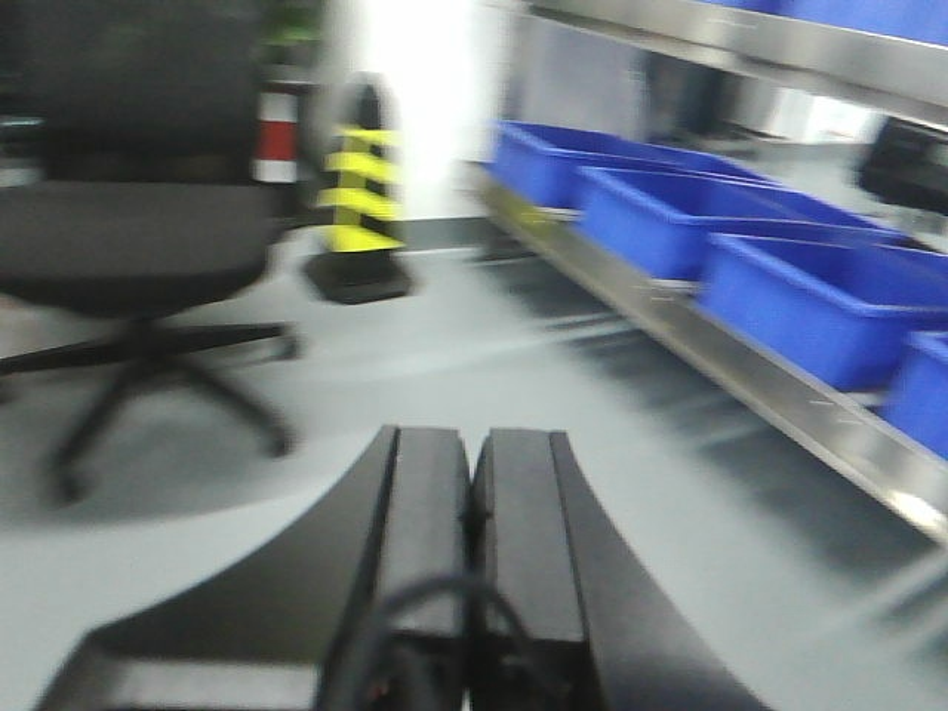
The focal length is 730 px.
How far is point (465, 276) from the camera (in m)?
2.53
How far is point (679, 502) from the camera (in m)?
1.54
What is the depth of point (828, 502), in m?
1.61
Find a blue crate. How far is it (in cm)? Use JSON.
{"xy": [913, 408], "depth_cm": 114.6}
